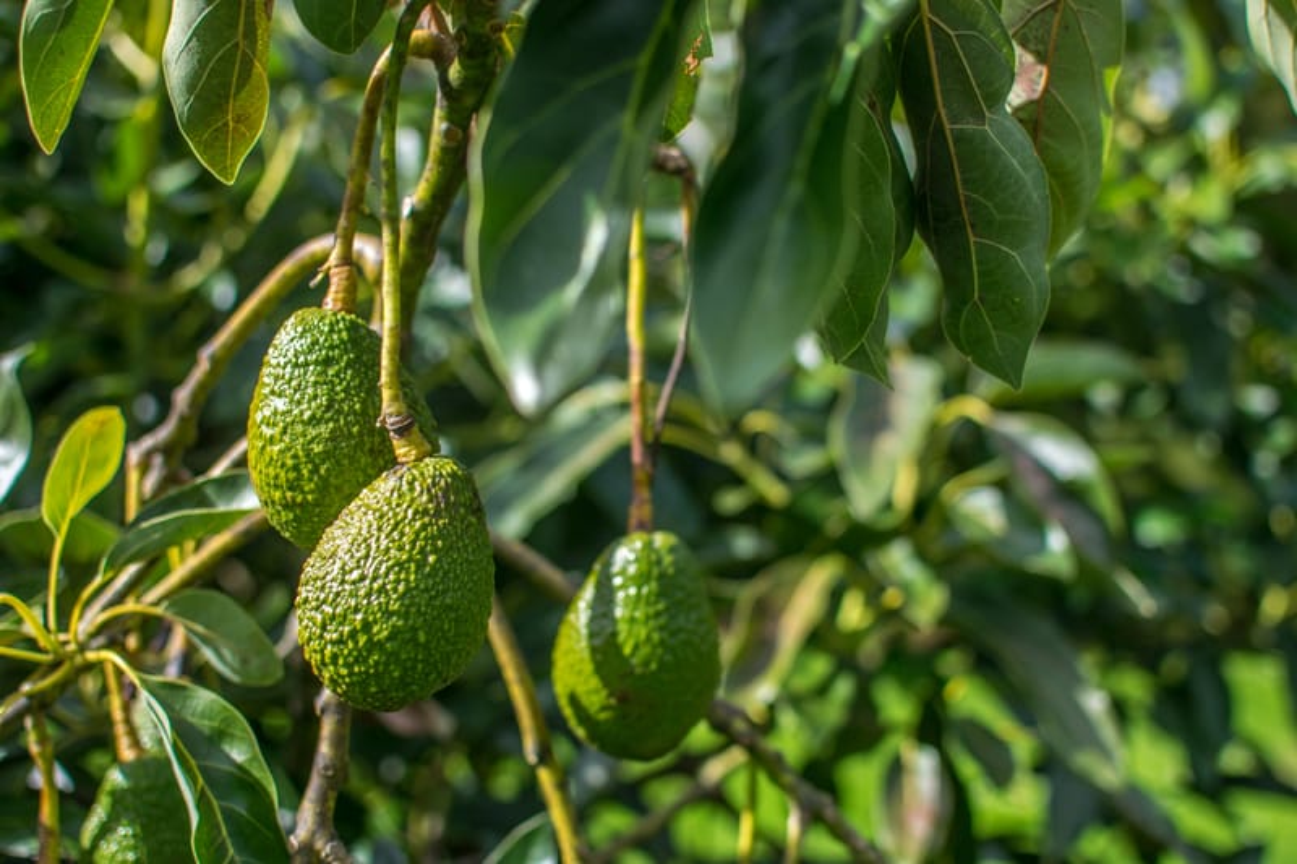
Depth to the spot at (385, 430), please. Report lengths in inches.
I'd estimate 30.7 inches.
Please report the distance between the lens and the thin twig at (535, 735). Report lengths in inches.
Close to 35.4 inches.
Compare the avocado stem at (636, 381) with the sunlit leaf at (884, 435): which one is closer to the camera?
Should be the avocado stem.
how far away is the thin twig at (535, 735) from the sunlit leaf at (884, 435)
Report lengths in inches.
I'd say 16.0 inches.
